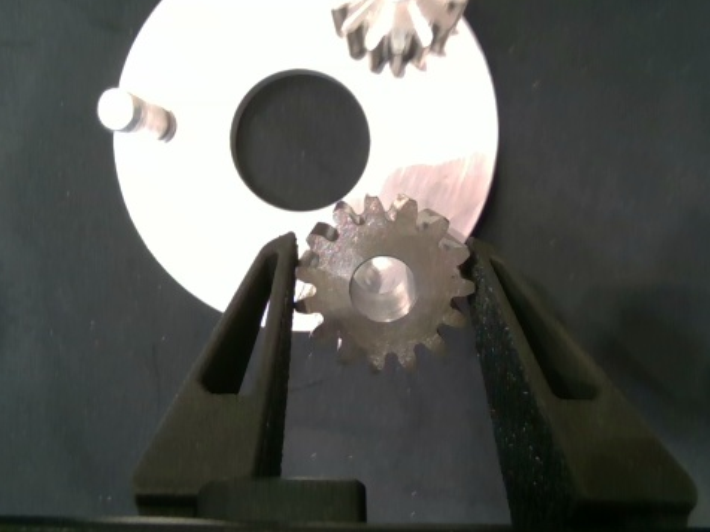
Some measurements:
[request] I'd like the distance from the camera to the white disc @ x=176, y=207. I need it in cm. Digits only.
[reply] 17.5
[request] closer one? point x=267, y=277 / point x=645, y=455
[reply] point x=645, y=455
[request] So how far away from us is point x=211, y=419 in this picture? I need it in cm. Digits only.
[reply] 7.1
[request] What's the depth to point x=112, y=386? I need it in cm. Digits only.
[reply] 19.2
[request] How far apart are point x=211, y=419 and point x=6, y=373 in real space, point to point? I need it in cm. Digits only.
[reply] 17.4
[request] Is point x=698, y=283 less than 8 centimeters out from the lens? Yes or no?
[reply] no
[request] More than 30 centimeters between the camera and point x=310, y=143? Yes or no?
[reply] no
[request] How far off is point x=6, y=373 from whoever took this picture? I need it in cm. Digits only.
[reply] 19.3
